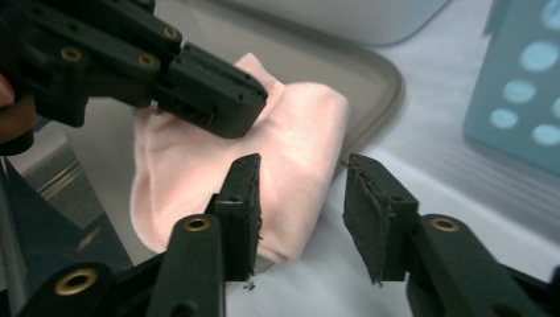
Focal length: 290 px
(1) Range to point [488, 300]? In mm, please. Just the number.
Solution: 45
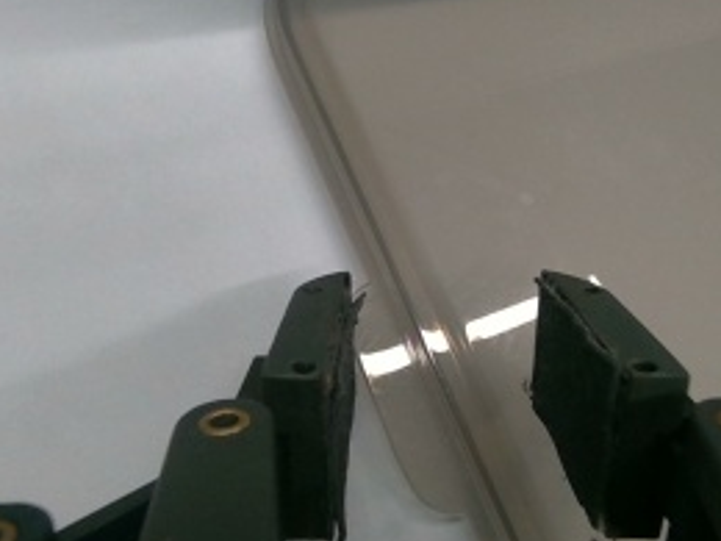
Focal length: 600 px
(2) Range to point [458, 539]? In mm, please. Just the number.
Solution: 88
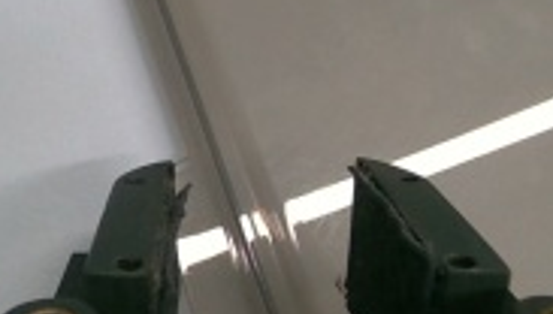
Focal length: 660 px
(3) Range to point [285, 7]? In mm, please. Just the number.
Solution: 140
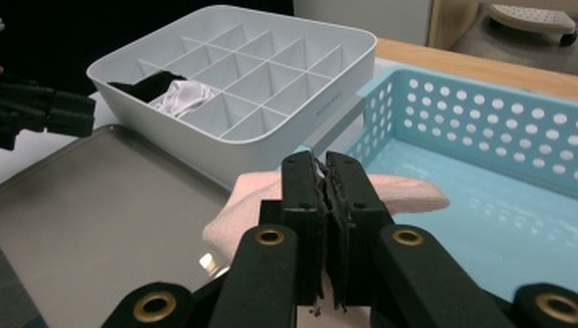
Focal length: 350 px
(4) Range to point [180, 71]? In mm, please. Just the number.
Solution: 484
